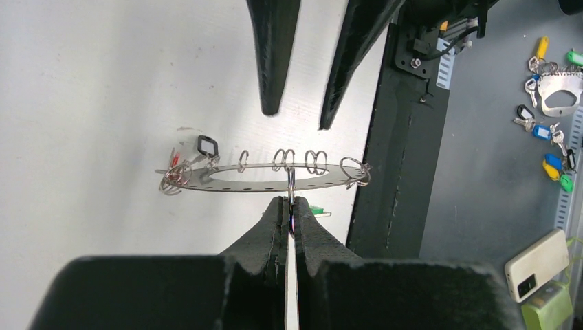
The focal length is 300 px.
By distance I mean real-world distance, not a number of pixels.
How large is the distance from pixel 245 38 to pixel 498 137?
45.3 cm

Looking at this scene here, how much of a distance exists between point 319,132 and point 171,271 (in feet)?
1.193

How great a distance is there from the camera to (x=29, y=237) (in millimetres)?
284

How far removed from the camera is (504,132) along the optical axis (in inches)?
20.33

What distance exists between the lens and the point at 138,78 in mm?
312

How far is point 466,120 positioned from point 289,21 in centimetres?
46.1

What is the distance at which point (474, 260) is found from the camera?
0.503 metres

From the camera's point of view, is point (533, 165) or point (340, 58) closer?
point (340, 58)

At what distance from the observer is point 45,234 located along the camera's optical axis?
0.288 meters

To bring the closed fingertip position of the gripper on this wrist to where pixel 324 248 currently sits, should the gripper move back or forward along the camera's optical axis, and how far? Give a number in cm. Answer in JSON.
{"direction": "back", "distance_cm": 6.6}

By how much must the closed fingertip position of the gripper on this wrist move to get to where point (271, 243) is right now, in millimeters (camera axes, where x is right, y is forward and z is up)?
(-5, -62, -4)

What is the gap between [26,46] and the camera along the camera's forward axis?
277 millimetres

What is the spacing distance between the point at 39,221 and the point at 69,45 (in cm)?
17.4

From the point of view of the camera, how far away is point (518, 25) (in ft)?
1.693

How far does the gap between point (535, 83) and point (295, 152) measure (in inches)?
19.06

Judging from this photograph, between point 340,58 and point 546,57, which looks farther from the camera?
point 546,57

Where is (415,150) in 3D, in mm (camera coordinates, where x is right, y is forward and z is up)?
(180, 446, 26)

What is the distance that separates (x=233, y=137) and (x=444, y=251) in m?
0.378

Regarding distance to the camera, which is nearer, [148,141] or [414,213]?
[148,141]

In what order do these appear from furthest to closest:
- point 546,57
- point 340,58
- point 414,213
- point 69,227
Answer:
point 546,57 > point 414,213 > point 69,227 > point 340,58

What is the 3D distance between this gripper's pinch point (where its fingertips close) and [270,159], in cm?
22.2

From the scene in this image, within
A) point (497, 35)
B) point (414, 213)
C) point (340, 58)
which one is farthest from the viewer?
point (497, 35)

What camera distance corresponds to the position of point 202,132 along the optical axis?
0.338 metres

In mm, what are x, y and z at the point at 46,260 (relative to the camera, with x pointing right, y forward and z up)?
(-245, 290, -91)

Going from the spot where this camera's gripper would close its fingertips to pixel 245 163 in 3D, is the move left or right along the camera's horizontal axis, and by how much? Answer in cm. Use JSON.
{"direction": "left", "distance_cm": 5.8}

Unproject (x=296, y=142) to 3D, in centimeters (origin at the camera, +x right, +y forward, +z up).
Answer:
(0.2, 37.9, 3.2)

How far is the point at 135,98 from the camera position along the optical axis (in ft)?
1.022
